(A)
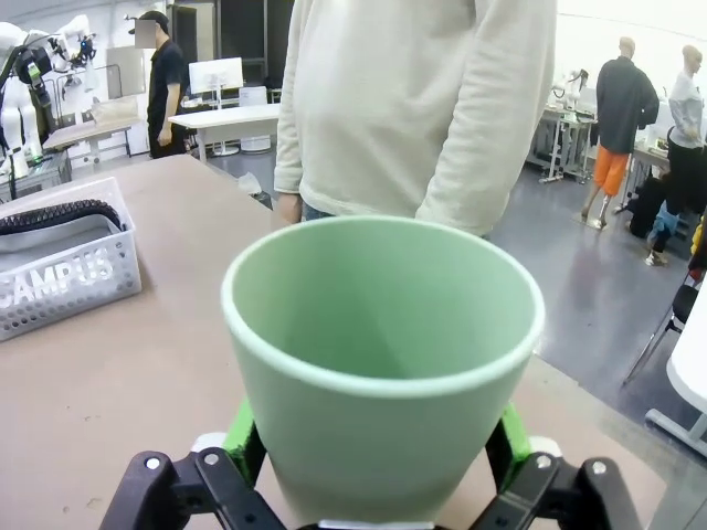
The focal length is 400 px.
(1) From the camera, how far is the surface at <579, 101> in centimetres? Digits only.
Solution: 352.8
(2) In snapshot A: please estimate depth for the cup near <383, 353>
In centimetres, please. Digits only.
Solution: 13.4
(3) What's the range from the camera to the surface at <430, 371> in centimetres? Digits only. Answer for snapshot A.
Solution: 12.8
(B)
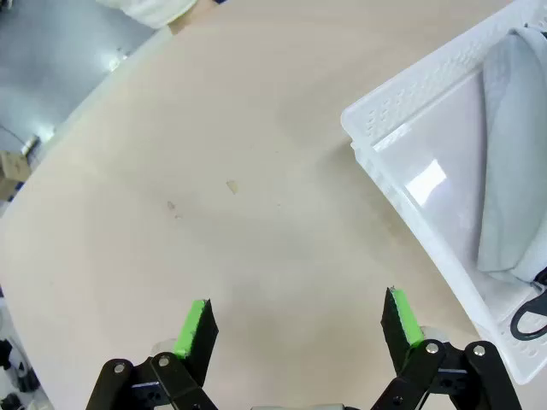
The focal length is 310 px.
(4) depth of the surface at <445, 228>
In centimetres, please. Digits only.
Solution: 22.4
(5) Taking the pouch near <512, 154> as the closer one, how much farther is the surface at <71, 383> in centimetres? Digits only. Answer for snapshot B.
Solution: 7.1
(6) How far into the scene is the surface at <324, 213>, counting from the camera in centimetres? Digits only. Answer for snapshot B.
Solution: 24.3
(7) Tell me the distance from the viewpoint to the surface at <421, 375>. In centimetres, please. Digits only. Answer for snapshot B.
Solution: 7.8
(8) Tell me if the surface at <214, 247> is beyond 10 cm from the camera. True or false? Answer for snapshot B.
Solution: true
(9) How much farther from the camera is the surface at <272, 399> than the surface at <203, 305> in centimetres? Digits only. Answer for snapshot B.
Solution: 10.4
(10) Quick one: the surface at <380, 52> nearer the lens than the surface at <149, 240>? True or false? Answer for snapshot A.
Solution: true
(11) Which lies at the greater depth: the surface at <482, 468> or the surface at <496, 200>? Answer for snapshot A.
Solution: surface at <496, 200>
